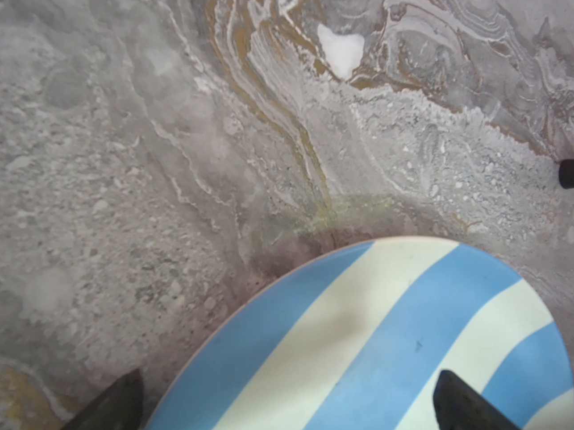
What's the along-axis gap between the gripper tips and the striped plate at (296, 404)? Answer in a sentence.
Ignoring sideways offset, the striped plate at (296, 404) is ahead of the fingertips along the approach axis by 0.7 cm.
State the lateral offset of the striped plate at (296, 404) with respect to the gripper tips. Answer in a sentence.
I need to move sideways to line up with the striped plate at (296, 404), and the move is 0.4 cm right.
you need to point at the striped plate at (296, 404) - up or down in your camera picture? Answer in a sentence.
In this camera frame, the fingers aim at the striped plate at (296, 404) once they move down.
